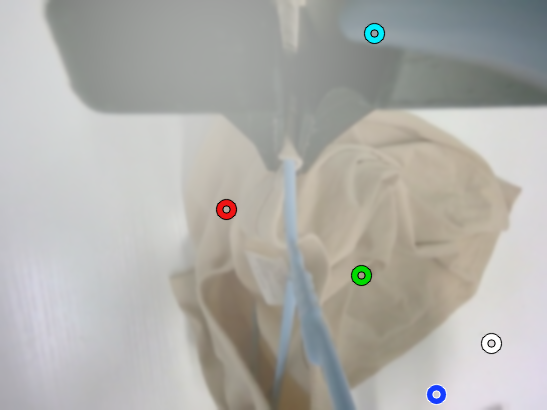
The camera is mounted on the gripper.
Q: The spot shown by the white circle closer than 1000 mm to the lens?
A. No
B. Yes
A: B
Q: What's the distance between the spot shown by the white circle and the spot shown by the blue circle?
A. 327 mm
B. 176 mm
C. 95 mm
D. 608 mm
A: C
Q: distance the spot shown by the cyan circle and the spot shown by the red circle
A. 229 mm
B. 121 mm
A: A
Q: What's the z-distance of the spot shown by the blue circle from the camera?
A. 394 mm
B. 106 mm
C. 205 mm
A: A
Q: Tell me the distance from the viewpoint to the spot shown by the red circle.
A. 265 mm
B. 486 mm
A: A
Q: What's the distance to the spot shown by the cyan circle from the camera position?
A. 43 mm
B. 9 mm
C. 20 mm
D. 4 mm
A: A
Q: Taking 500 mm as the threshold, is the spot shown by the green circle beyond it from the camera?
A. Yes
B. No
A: B
